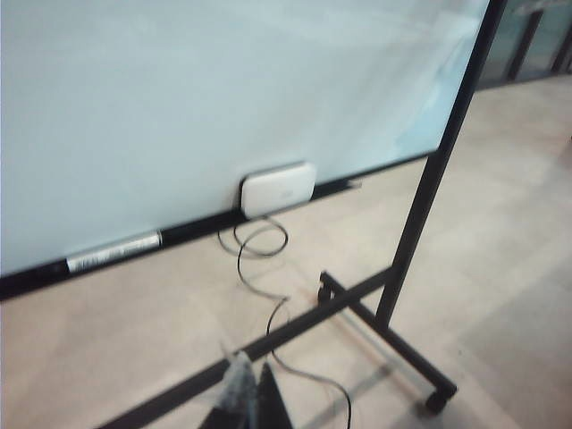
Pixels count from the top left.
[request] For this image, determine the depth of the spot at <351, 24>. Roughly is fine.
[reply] 56 cm
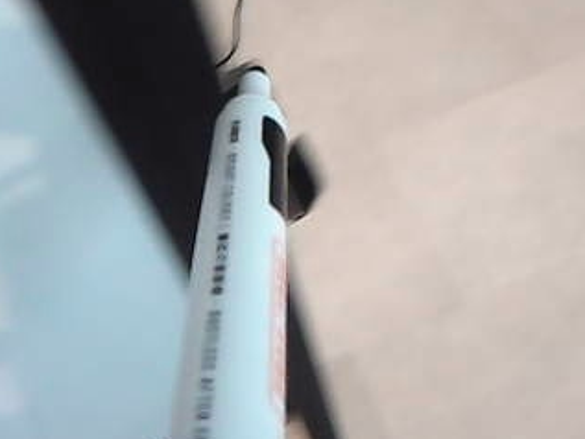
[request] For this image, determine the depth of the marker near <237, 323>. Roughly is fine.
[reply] 12 cm
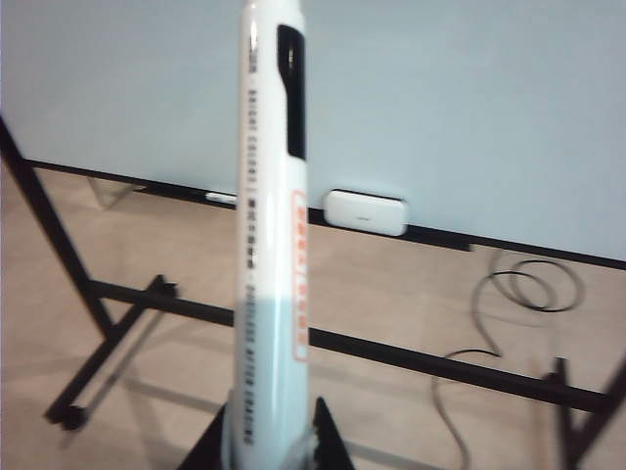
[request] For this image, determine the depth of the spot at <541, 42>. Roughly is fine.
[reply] 51 cm
